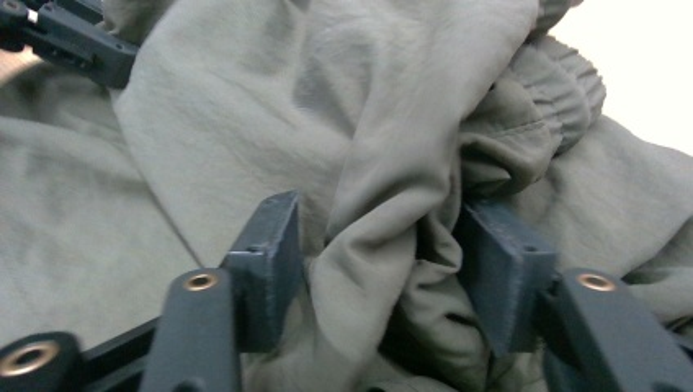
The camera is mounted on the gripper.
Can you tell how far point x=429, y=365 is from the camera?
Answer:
The camera is 8.4 centimetres from point x=429, y=365.
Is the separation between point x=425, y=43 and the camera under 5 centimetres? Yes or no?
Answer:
no
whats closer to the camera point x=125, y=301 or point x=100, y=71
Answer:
Closer: point x=125, y=301
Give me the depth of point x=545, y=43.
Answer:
Estimated at 9.6 centimetres.
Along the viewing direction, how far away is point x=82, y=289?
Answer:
The camera is 12.5 centimetres from point x=82, y=289.
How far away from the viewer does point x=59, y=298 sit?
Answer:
12.4 centimetres, roughly.
